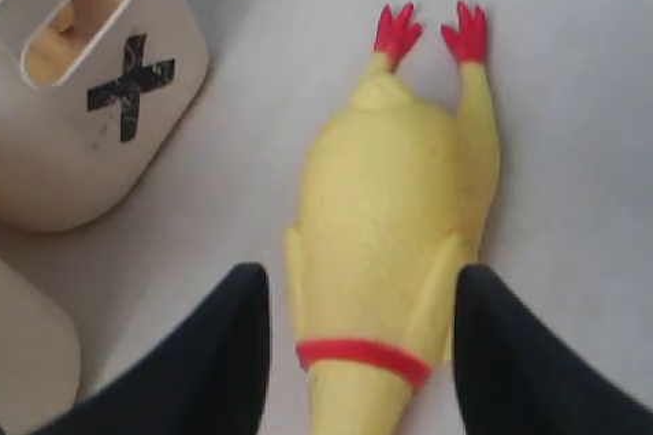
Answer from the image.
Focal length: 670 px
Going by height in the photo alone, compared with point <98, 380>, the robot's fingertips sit higher.
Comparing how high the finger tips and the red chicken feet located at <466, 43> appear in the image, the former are lower.
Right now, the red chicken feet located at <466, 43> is 0.277 m from the gripper tips.
